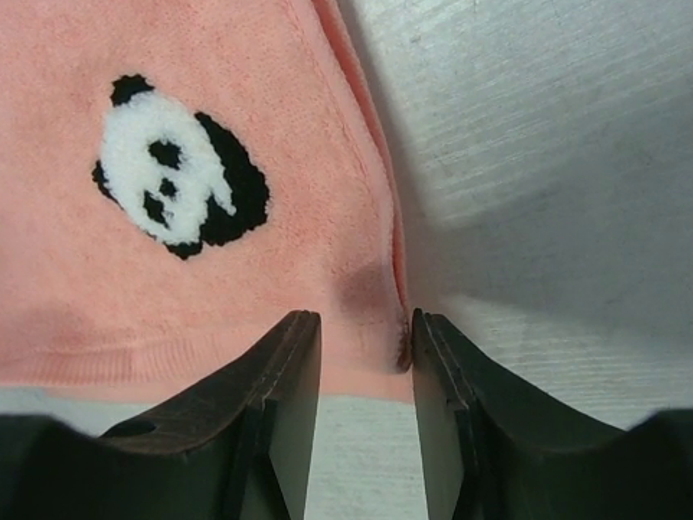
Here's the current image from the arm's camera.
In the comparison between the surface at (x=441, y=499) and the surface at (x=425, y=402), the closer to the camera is the surface at (x=441, y=499).
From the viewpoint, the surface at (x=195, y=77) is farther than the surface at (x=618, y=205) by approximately 0.027 m.
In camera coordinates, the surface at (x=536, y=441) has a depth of 0.063 m.
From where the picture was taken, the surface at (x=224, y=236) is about 0.180 m away.
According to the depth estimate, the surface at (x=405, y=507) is 0.218 m from the camera.
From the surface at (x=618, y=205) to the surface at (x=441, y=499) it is 0.075 m.
